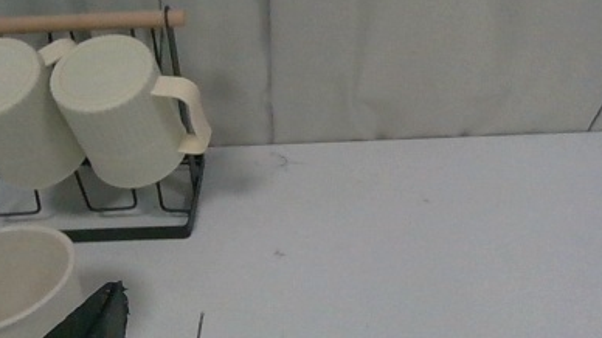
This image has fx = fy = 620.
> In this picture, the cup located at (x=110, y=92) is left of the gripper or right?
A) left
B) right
A) left
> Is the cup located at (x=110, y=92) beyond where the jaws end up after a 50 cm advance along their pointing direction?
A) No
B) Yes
A) No
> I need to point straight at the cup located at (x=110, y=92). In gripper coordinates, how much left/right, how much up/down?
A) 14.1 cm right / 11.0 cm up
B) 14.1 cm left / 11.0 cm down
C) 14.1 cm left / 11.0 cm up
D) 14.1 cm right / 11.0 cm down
B) 14.1 cm left / 11.0 cm down
